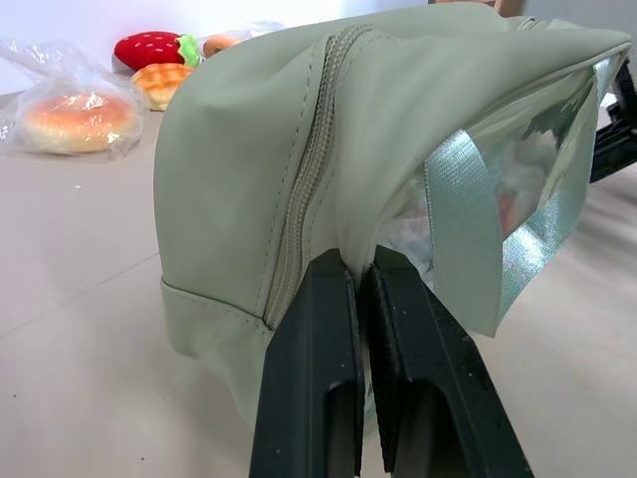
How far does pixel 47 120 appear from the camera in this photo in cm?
36.0

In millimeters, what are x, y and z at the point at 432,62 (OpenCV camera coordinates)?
(28, -44, 97)

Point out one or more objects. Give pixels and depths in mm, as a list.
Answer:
- zipper (308,189): 105 mm

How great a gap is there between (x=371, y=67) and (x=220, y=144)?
47 mm

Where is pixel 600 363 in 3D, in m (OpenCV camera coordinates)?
(0.161, 0.071, 0.223)

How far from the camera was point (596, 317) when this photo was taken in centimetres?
25.2

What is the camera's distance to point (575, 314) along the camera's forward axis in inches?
9.96

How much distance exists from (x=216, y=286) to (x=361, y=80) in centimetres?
8.1

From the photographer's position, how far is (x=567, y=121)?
0.519 ft

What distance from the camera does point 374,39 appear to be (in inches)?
3.86

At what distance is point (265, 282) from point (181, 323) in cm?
4.8

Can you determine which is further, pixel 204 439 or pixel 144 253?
pixel 144 253

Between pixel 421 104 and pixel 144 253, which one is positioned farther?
pixel 144 253

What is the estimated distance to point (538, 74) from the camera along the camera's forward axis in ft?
0.351

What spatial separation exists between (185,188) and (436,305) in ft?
0.285

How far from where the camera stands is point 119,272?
259 millimetres

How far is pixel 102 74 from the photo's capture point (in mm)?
430

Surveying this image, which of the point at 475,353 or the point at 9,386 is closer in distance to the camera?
the point at 475,353
